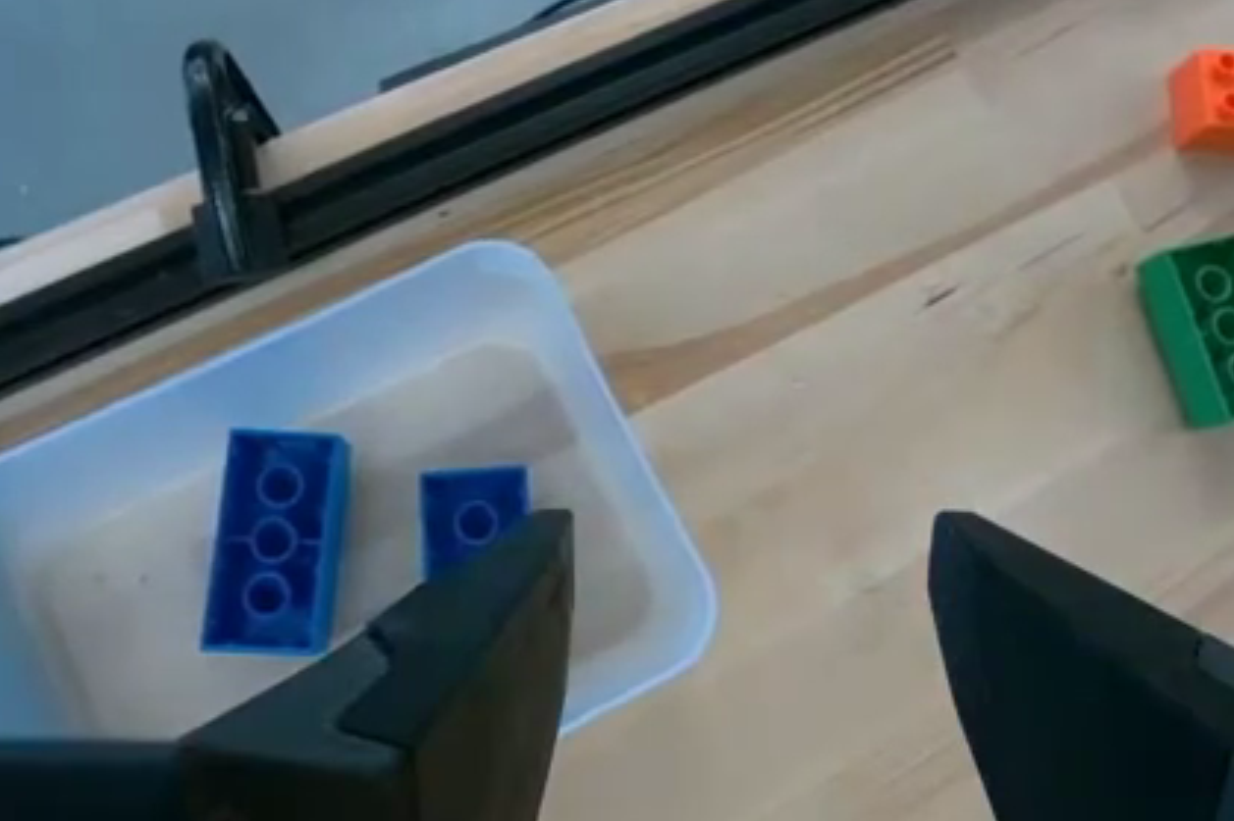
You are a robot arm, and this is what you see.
### Is the blue block at pixel (x=284, y=469) on the right-hand or left-hand side of the green block at pixel (x=1208, y=313) in this picture?
left

### Is the blue block at pixel (x=284, y=469) small enough across to fit between gripper fingers set to 0.81 inches? Yes or no?
no

### From the blue block at pixel (x=284, y=469), is the green block at pixel (x=1208, y=313) down or up in the frame?
up

